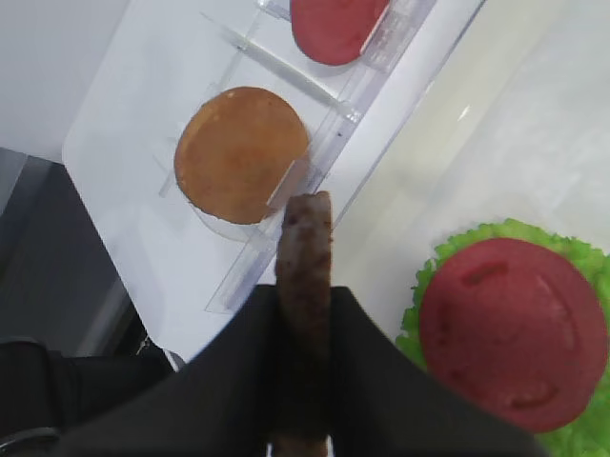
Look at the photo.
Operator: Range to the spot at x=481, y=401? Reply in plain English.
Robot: From the viewpoint of this photo, the spot at x=481, y=401 is 21.1 cm away.
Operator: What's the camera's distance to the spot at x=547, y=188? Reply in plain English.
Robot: From the viewpoint of this photo, the spot at x=547, y=188 is 23.7 cm away.
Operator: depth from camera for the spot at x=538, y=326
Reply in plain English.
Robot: In this image, the depth of the spot at x=538, y=326 is roughly 19.9 cm.
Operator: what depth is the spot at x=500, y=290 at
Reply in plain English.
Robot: The spot at x=500, y=290 is at a depth of 21.1 cm.
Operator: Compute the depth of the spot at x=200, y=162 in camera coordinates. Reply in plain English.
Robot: The spot at x=200, y=162 lies at roughly 28.9 cm from the camera.
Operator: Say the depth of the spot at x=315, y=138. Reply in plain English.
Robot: The range from the camera to the spot at x=315, y=138 is 35.1 cm.
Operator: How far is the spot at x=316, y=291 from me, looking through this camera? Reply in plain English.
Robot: Seen from the camera, the spot at x=316, y=291 lies at a depth of 10.7 cm.
